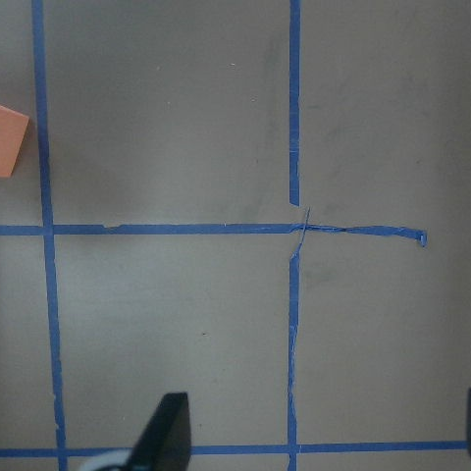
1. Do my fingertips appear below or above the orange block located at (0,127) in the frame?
The fingertips appear below the orange block located at (0,127) in the frame.
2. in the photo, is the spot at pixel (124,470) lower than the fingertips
Yes.
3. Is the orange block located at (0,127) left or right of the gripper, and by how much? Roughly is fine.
Approximately 11 in to the left.
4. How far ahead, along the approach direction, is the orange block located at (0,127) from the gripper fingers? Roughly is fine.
Still 10 in.
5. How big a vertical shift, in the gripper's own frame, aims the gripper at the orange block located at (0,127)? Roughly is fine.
Just 5 in up.
